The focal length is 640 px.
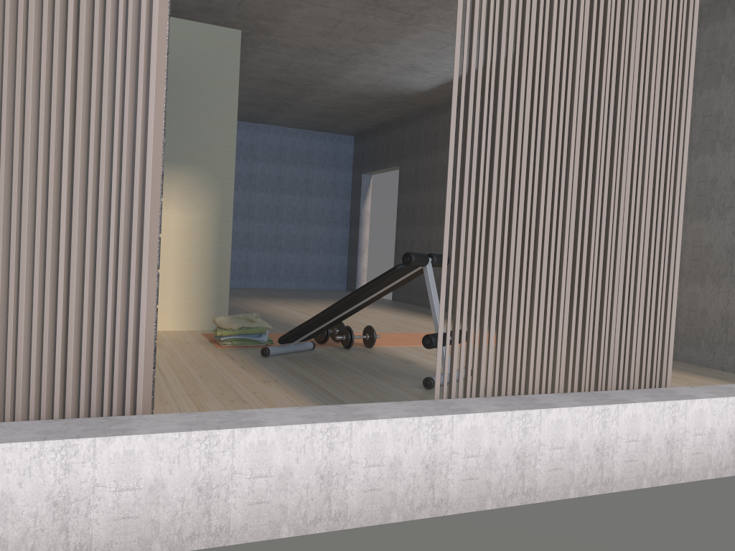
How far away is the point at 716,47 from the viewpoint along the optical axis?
4829 mm

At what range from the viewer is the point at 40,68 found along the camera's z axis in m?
1.64

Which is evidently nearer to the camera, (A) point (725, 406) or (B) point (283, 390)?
(A) point (725, 406)

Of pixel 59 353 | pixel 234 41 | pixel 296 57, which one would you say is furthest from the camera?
pixel 296 57

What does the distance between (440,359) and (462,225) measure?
1.50 ft

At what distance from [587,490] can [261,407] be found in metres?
1.45

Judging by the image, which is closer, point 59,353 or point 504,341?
point 59,353

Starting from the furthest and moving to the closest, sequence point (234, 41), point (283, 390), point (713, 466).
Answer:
point (234, 41)
point (283, 390)
point (713, 466)

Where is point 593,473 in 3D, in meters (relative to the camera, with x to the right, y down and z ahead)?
(0.77, 0.68, 2.17)

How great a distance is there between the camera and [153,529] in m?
1.59

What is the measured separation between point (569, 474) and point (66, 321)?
1.64 m

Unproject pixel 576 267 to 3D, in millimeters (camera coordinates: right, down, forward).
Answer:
(773, -28, 2360)

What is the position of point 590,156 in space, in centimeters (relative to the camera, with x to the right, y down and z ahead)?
(82, -44, 236)

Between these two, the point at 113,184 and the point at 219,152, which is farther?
the point at 219,152

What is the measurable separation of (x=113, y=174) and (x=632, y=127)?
1.86 metres

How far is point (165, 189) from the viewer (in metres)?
5.13

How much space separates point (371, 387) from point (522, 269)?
57.5 inches

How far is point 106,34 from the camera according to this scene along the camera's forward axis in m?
1.68

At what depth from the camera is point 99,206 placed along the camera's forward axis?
1694 mm

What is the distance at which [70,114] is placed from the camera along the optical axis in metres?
1.65

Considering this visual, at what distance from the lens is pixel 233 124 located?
17.4ft

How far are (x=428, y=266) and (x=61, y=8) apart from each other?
2496mm

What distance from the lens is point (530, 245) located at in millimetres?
2270
